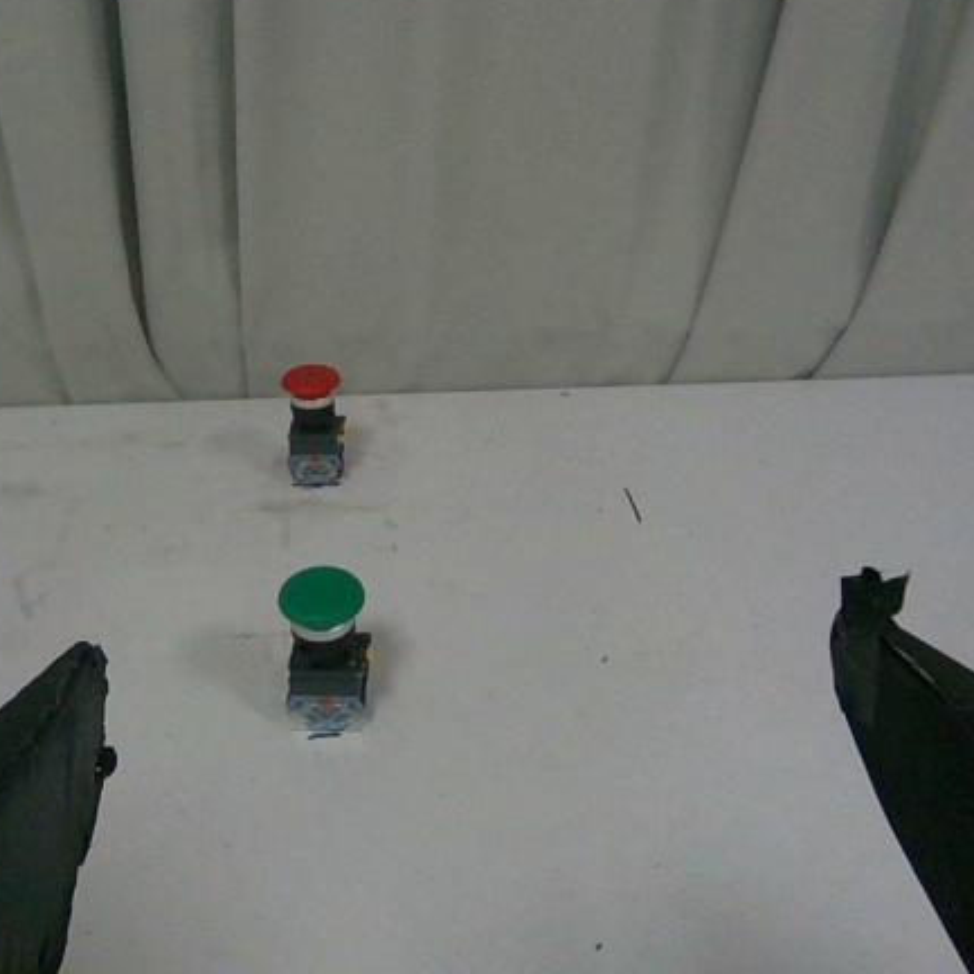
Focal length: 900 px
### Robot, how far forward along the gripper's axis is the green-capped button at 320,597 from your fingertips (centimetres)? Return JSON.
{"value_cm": 23.1}

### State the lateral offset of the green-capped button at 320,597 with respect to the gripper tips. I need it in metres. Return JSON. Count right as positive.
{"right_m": -0.028}

